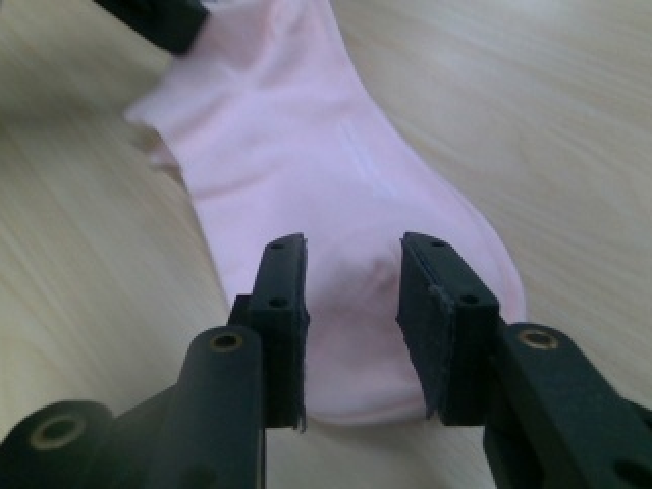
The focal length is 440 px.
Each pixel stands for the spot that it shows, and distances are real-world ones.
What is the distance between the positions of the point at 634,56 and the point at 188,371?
0.219 metres

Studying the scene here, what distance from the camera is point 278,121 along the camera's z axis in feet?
0.590

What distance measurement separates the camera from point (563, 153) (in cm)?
16.2

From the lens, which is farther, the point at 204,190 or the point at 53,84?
the point at 53,84

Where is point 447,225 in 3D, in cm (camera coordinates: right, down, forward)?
(3.7, -0.6, 13.6)

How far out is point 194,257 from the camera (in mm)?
152

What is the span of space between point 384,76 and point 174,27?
0.297 feet

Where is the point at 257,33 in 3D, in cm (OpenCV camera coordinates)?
(-3.0, -9.2, 19.1)

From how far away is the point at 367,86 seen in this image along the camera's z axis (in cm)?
19.6

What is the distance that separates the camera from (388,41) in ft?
0.701

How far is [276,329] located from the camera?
0.073 meters

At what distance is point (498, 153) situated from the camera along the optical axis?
165mm

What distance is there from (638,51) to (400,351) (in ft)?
0.586

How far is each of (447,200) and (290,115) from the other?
75 mm

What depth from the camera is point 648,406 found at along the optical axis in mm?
112

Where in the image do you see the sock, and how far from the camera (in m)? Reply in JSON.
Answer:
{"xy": [312, 153], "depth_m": 0.170}

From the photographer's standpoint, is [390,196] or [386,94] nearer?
[390,196]

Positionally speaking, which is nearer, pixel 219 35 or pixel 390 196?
pixel 390 196
